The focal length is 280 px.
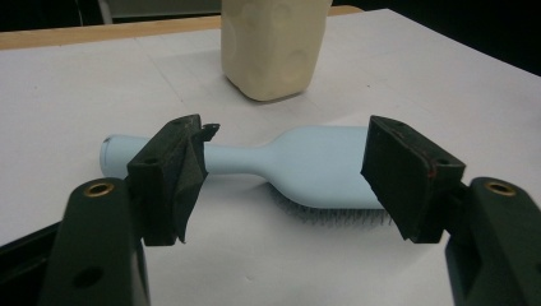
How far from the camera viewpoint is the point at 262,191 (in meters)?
0.20

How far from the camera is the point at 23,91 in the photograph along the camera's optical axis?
24.7 centimetres

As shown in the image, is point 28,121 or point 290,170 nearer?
point 290,170

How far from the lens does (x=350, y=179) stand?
6.78 inches

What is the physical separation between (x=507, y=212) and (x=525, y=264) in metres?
0.02

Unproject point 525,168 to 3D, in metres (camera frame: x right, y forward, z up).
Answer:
(0.247, 0.267, -0.015)

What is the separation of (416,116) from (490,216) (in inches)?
10.81

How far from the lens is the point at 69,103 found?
243 mm

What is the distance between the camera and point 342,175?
174 mm

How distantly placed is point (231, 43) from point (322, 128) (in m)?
0.12

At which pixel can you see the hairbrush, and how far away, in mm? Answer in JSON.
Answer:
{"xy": [300, 165], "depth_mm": 177}

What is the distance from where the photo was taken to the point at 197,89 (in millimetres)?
285

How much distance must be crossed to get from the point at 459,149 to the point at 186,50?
0.33 meters

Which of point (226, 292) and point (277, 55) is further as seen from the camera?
point (277, 55)

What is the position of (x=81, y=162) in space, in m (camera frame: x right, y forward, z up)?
(-0.138, 0.199, -0.007)

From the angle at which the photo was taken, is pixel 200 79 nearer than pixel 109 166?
No

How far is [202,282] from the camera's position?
0.15m

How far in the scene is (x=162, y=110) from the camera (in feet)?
0.83
